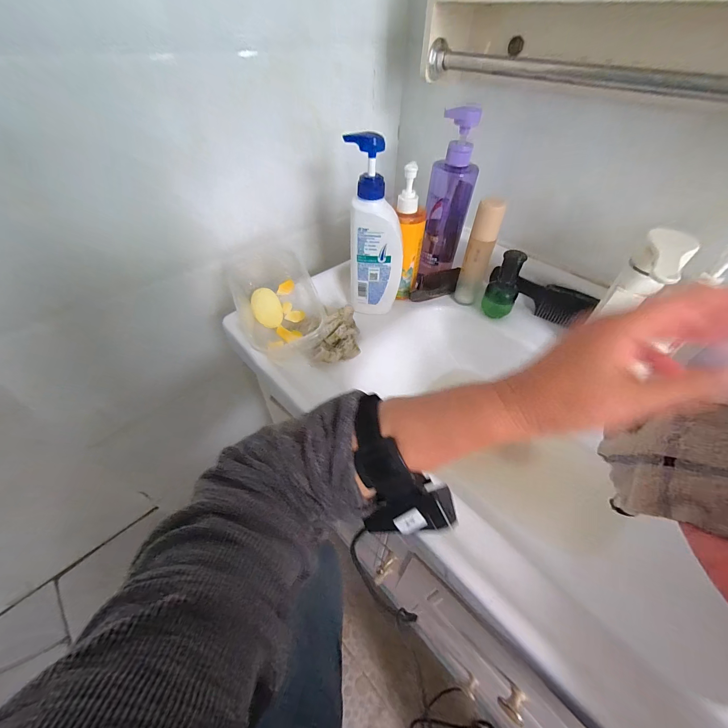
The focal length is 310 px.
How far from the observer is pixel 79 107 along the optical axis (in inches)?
12.74

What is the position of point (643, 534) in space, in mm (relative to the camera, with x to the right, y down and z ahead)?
(324, 197, 365)

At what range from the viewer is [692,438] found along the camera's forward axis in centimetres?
25.7

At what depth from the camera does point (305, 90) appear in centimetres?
46.4

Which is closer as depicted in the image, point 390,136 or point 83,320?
point 83,320

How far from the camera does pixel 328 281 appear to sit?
1.815 ft

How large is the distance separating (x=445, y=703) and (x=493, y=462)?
70.0 cm

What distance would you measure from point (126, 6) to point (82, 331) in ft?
1.176

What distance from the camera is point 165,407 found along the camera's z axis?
1.943 ft

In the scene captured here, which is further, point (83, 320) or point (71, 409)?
point (71, 409)

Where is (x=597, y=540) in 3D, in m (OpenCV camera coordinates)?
(0.288, 0.218, 0.389)

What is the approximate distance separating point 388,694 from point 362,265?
1.002m

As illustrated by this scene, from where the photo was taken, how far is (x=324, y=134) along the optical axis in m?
0.517

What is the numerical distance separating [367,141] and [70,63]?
0.300 m

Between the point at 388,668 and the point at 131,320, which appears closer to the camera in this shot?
the point at 131,320

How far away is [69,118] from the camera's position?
32.1 centimetres

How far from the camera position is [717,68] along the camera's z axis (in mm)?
320

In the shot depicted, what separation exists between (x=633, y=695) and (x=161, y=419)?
702mm

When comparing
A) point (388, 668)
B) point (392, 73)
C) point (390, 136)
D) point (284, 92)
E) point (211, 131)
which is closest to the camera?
point (211, 131)

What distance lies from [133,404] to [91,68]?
453 millimetres

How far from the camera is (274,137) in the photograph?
0.465m

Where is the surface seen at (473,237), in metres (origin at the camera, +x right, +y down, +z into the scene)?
(0.168, -0.195, 0.484)

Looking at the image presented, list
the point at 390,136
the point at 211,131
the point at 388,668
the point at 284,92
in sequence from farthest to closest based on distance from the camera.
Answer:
1. the point at 388,668
2. the point at 390,136
3. the point at 284,92
4. the point at 211,131
